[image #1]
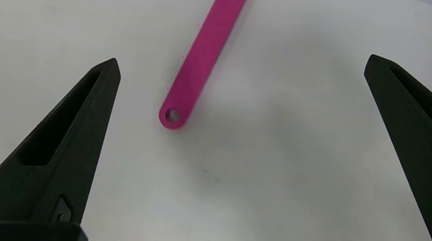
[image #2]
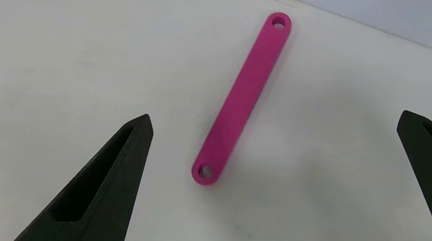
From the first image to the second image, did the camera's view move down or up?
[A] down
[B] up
B
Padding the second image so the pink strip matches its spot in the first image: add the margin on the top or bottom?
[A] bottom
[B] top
A
